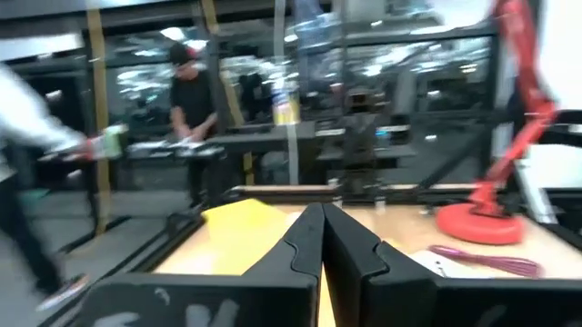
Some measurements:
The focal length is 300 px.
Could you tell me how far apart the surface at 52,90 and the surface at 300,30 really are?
As the crow flies, the surface at 52,90 to the surface at 300,30 is 3.13 meters.
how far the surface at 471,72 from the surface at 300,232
Straight-line distance, the surface at 471,72 to the surface at 300,232: 4.07 meters.
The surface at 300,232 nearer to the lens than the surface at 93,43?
yes
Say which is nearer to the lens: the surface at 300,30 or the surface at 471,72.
The nearer to the camera, of the surface at 300,30 and the surface at 471,72, is the surface at 300,30.
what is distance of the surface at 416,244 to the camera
The scene depth at the surface at 416,244 is 0.55 meters.
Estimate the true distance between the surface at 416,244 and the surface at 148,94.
The distance of the surface at 416,244 from the surface at 148,94 is about 3.82 meters.
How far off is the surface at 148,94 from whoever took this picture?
The distance between the lens and the surface at 148,94 is 3.61 meters.
